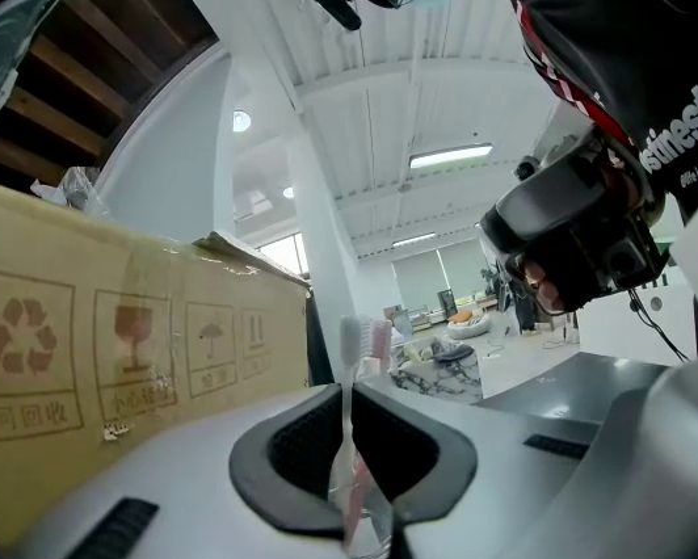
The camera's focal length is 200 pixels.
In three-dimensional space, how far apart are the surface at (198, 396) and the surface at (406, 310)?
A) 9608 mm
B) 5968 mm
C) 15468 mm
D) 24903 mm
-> B
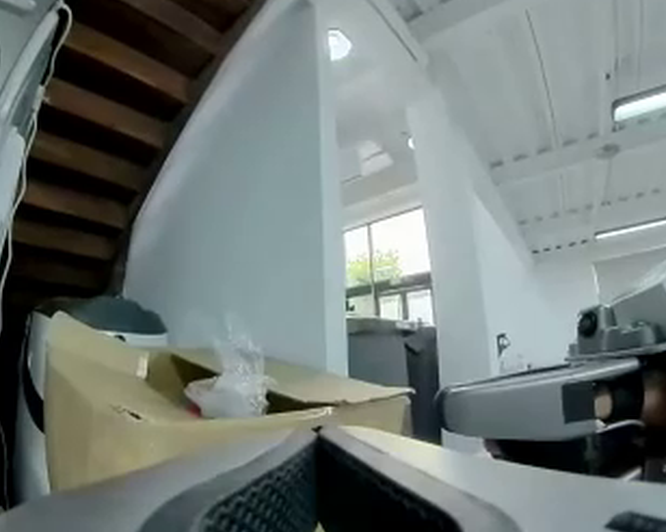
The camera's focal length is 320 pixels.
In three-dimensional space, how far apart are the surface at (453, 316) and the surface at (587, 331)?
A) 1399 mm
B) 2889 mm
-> A
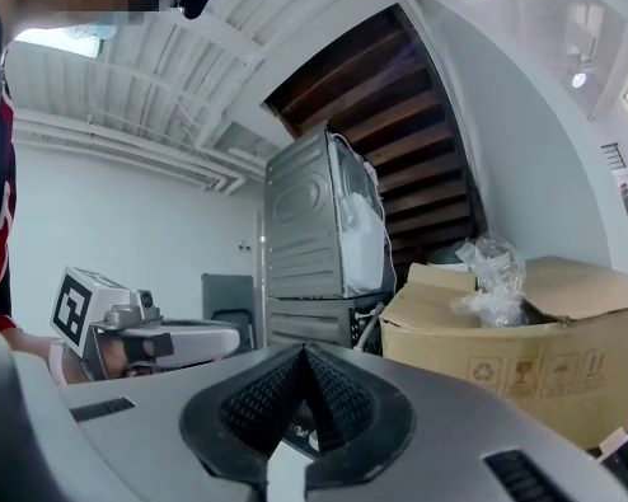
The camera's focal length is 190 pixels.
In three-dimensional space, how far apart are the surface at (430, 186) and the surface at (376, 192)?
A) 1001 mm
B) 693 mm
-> A
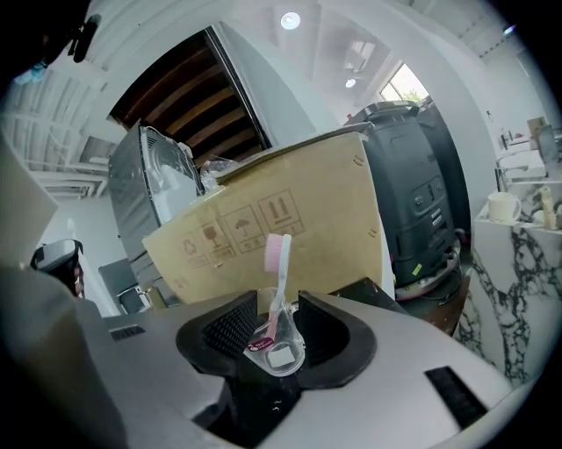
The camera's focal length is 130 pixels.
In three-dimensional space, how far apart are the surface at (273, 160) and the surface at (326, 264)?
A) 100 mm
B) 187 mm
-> B
